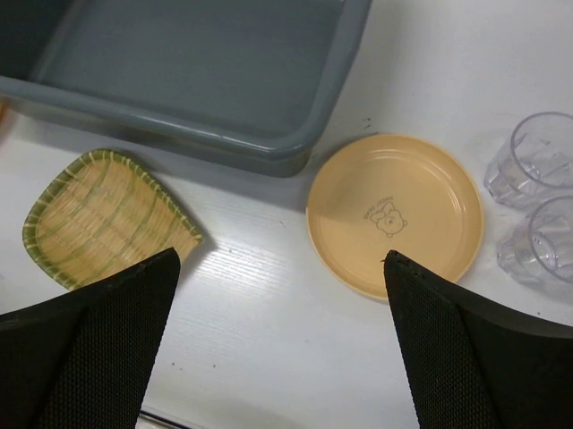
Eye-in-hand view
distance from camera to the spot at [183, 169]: 47 cm
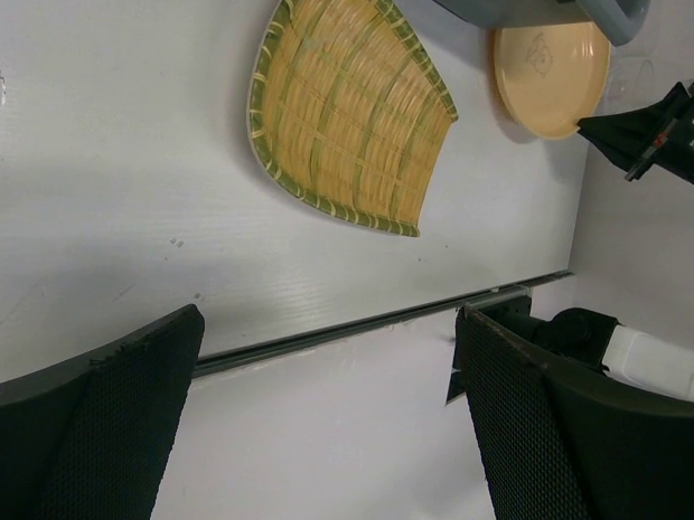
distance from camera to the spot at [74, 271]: 24 cm
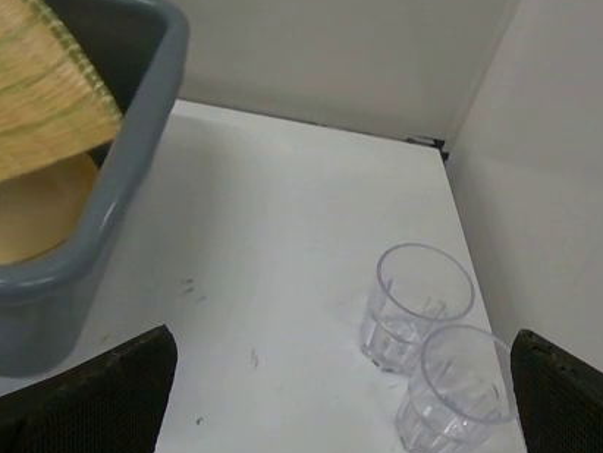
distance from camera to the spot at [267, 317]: 51 cm
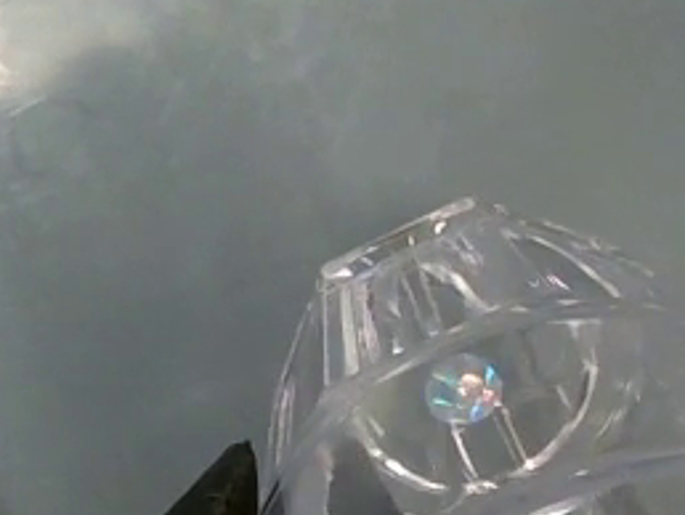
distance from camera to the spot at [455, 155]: 24 cm
